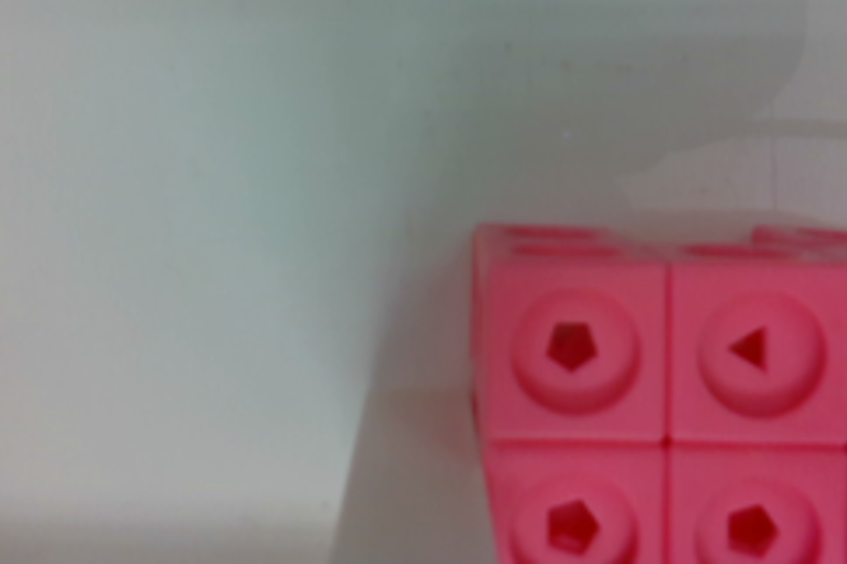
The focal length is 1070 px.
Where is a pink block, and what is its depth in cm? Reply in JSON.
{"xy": [747, 506], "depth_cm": 10.9}
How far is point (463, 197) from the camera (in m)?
0.150
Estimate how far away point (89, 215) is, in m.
0.149
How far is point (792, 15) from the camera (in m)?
0.151
